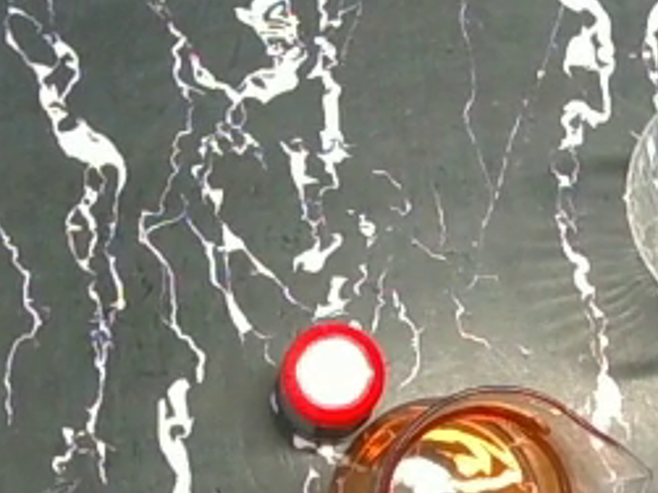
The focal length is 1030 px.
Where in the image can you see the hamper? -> I'd need a view that shows the hamper, and this one doesn't.
